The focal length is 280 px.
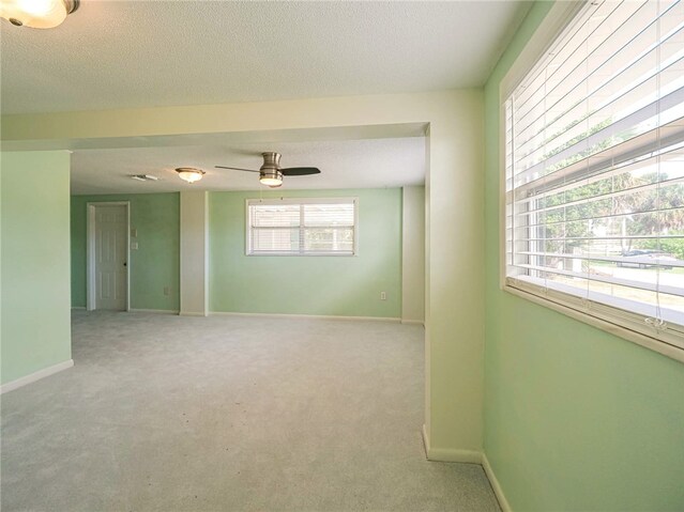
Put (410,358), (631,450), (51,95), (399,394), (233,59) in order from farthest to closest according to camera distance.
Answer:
(410,358) → (399,394) → (51,95) → (233,59) → (631,450)

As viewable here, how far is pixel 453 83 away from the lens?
5.07 ft

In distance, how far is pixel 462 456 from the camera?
1.61 meters

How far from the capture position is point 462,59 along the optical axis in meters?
1.35

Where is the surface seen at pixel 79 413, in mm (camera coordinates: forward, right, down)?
(2100, -1996, 1197)

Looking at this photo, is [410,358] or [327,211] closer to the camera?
[410,358]

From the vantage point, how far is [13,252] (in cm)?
252

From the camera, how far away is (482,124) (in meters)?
1.57

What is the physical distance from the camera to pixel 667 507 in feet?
1.83

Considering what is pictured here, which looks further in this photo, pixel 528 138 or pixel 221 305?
pixel 221 305

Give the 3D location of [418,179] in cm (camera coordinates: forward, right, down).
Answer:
(400, 110, -112)

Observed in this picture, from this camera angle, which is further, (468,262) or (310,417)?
(310,417)

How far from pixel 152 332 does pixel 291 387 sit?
2.85 metres

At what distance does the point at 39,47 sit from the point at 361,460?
2.70 m

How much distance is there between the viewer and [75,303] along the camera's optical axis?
5503mm

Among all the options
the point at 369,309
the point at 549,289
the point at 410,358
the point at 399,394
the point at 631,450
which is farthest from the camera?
the point at 369,309

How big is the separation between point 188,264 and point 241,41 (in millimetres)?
4664

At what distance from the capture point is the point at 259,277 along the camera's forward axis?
16.4ft

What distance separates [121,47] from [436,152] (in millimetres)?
1664

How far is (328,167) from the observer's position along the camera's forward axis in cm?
339

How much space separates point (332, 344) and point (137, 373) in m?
2.10

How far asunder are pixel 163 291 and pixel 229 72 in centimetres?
500

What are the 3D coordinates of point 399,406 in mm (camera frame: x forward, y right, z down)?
(2187, 459, 1199)
